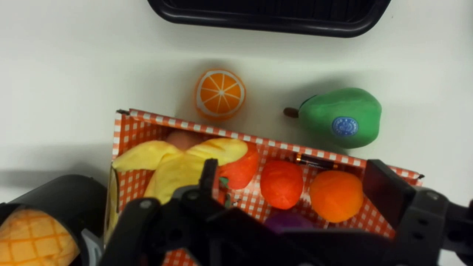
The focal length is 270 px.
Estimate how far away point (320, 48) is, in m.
0.301
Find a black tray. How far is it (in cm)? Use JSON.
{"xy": [344, 19], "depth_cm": 28.8}
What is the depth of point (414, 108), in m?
0.315
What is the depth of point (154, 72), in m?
0.313
